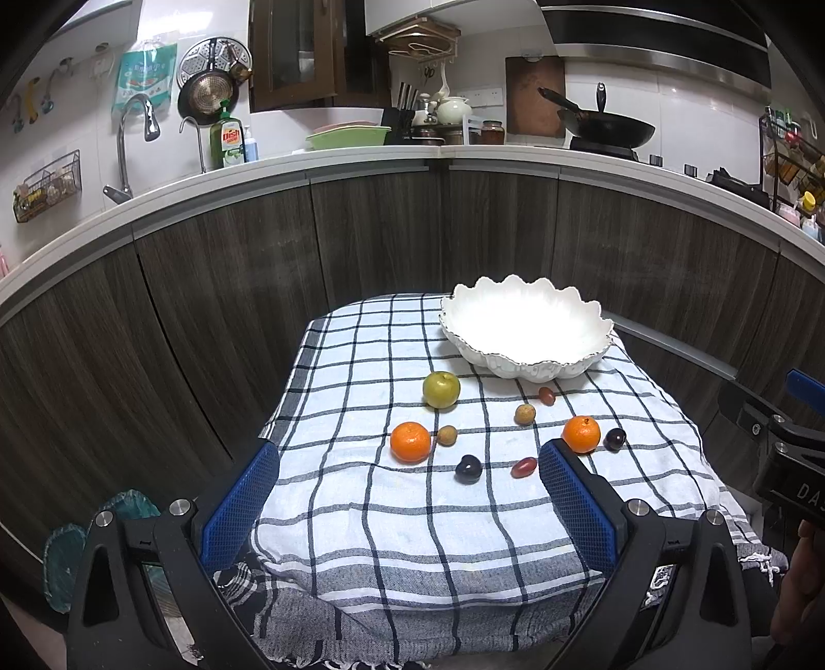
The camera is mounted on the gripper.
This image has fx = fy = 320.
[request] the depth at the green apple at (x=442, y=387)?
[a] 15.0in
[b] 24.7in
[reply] a
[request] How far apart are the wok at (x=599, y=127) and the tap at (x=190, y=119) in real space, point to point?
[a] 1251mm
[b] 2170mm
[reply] a
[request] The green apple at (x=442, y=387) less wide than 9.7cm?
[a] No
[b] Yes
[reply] b
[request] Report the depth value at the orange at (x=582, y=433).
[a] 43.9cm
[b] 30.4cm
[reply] b
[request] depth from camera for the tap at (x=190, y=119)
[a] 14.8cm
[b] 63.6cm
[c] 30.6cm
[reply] b
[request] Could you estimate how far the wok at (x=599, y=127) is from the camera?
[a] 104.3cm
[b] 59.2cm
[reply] b
